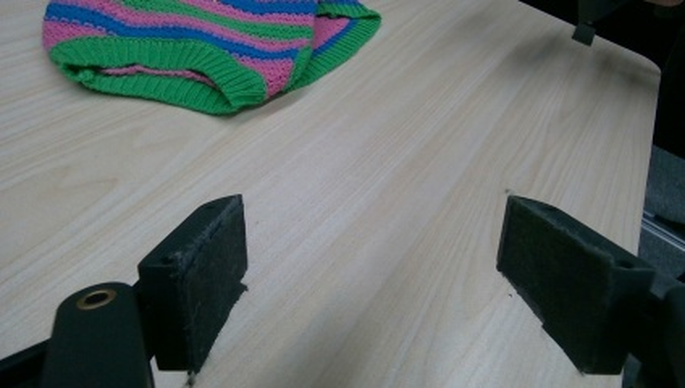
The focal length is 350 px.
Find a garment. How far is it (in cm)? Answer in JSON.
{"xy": [201, 49], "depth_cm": 21.7}
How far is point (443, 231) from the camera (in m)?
0.185
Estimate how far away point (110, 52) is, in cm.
20.9
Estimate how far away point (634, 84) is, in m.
0.330
